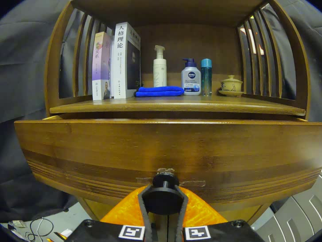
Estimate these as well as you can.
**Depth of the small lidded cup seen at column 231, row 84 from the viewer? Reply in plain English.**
The camera is separated from the small lidded cup seen at column 231, row 84 by 41.2cm.

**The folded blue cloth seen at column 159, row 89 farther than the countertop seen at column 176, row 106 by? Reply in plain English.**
The additional distance from the camera to the folded blue cloth seen at column 159, row 89, beyond the countertop seen at column 176, row 106, is 17.6cm.

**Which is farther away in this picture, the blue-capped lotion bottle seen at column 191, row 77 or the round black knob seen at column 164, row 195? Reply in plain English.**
Of the blue-capped lotion bottle seen at column 191, row 77 and the round black knob seen at column 164, row 195, the more remote from the camera is the blue-capped lotion bottle.

